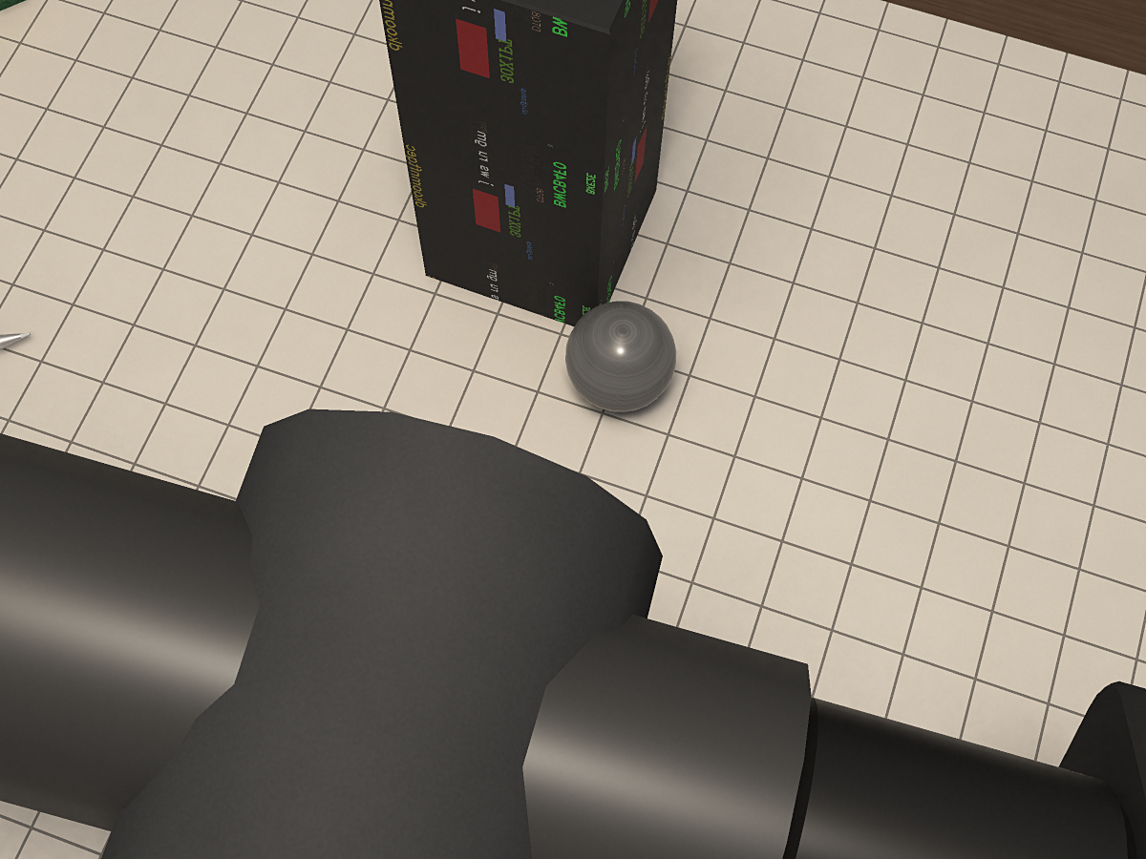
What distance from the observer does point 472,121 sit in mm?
456

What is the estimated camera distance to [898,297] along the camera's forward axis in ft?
1.847

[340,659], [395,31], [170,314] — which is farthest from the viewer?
[170,314]

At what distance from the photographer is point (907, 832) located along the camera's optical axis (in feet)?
0.802

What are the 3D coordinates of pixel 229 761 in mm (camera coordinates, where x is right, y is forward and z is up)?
(-54, 233, -52)

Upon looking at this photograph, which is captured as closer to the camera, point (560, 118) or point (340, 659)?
point (340, 659)

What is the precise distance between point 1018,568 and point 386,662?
0.341 metres

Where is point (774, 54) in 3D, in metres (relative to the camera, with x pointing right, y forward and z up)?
(0.083, 0.607, 0.154)

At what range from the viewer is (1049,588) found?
20.37 inches

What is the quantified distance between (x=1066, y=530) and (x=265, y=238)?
0.317m

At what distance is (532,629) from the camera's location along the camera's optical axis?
0.245 meters

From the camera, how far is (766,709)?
24.9 centimetres

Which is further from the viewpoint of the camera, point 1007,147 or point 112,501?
point 1007,147

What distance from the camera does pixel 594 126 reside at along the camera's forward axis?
434 millimetres

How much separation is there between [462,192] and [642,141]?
6.4 centimetres

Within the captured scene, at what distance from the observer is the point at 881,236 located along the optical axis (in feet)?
1.881

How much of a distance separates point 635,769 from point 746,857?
2.2 centimetres

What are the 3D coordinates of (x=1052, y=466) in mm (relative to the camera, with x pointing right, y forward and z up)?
(174, 536, -13)

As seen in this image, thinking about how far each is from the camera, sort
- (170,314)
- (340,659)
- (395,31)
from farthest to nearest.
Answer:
(170,314) → (395,31) → (340,659)

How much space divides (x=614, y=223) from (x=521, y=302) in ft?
0.200

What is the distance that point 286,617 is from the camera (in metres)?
0.241

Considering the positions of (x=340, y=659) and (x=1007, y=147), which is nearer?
(x=340, y=659)

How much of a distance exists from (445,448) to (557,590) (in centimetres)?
3.1
